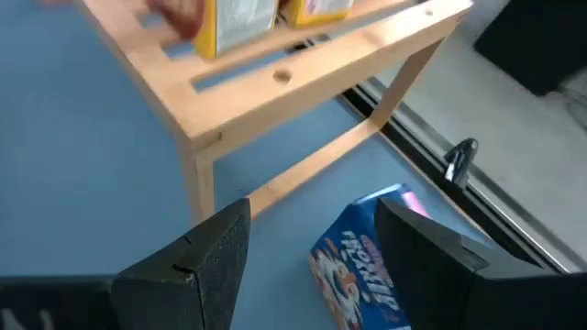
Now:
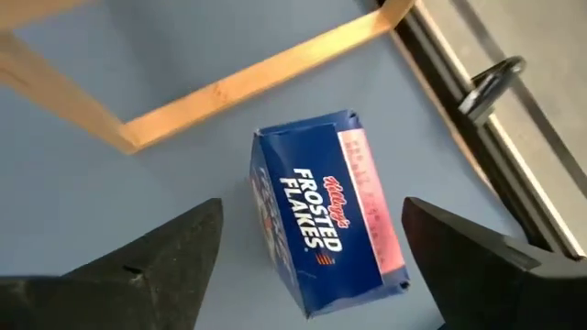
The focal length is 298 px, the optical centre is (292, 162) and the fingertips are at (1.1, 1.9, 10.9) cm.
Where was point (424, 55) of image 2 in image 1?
[409, 145]
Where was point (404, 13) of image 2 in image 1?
[387, 118]
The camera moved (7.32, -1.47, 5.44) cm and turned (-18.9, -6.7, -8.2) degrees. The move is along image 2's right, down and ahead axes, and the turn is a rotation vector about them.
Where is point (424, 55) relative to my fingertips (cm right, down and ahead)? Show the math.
In image 1: (409, 145)
Lens distortion: small
With the camera's turn undone = (409, 145) rotated by (18.9, 6.7, 8.2) degrees = (471, 59)
Parallax in x = 471 - 424 = 47 px
Pixels from centre = 471 - 292 = 179 px
Depth = (focal length * move right - pixels from centre * move ahead) / parallax = (298 * 7.32 - 179 * 5.44) / 47 = (2181.36 - 973.76) / 47 = 1207.6 / 47 = 25.7 cm
Right of the camera ≈ 11.5 cm
Down from the camera ≈ -9.4 cm
From the fingertips = (right, down, depth) - fingertips = (11.5, -9.4, 25.7) - (1.1, 1.9, 10.9) = (10.4, -11.3, 14.8) cm
Would closing now pinch that exact spot? no
